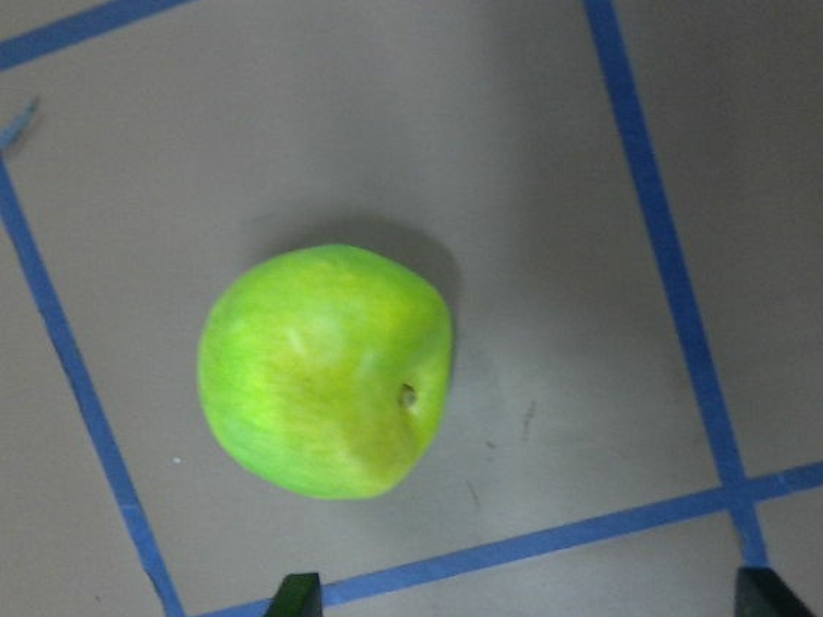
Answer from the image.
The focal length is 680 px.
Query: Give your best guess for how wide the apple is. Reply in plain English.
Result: Looks like 8.2 cm.
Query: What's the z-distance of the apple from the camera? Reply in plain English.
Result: Maybe 20.5 cm.
